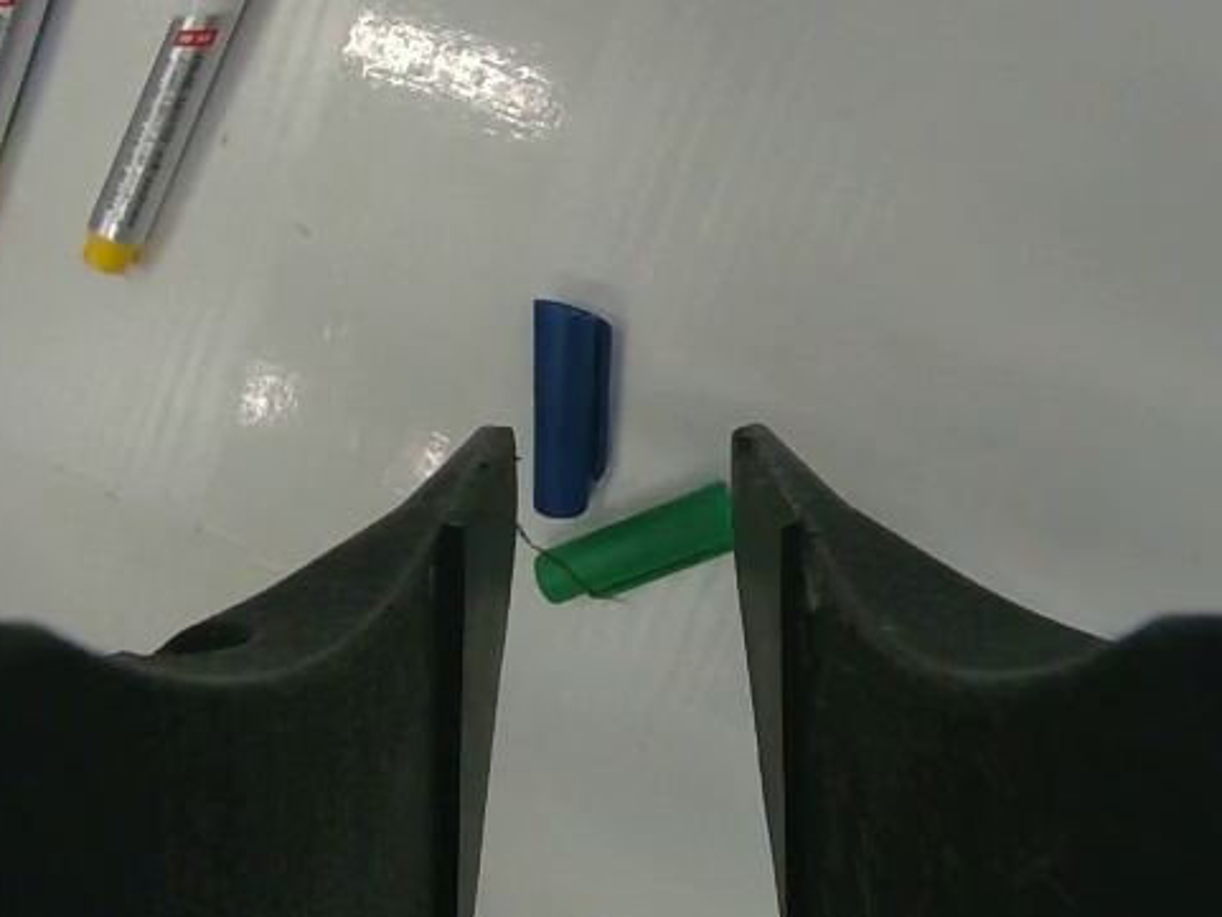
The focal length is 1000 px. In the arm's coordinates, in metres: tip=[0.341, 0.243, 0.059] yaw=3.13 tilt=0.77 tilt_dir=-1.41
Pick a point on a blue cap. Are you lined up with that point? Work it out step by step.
Blue cap: at (570, 336)
Going straight down, the gripper lands at: (663, 390)
Gap right in the image ≈ -0.016 m
Gap up in the image ≈ 0.012 m
Image right, in the arm's axes = (cos(yaw), sin(yaw)) = (cos(3.13), sin(3.13)) = (-1.000, 0.012)
Image up, in the arm's axes = (-sin(yaw), cos(yaw)) = (-0.012, -1.000)
Move = gap right × image right + gap up × image up = -0.016 × (-1.000, 0.012) + 0.012 × (-0.012, -1.000) = (0.016, -0.012) m
Goal = tip + move = (0.341, 0.243) + (0.016, -0.012) = (0.357, 0.231) m
Length of the move = √(0.016² + (-0.012)²) = 0.02000 m
Lined up (within 0.02 m)? 0.02000 ≥ 0.02, so no
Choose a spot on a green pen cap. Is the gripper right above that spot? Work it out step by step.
Green pen cap: at (677, 534)
Going straight down, the gripper lands at: (663, 390)
Gap right in the image ≈ 0.003 m
Gap up in the image ≈ -0.026 m
Image right, in the arm's axes = (cos(yaw), sin(yaw)) = (cos(3.13), sin(3.13)) = (-1.000, 0.012)
Image up, in the arm's axes = (-sin(yaw), cos(yaw)) = (-0.012, -1.000)
Move = gap right × image right + gap up × image up = 0.003 × (-1.000, 0.012) + (-0.026) × (-0.012, -1.000) = (-0.003, 0.026) m
Goal = tip + move = (0.341, 0.243) + (-0.003, 0.026) = (0.338, 0.269) m
Length of the move = √((-0.003)² + 0.026²) = 0.026 m
Lined up (within 0.02 m)? 0.026 ≥ 0.02, so no
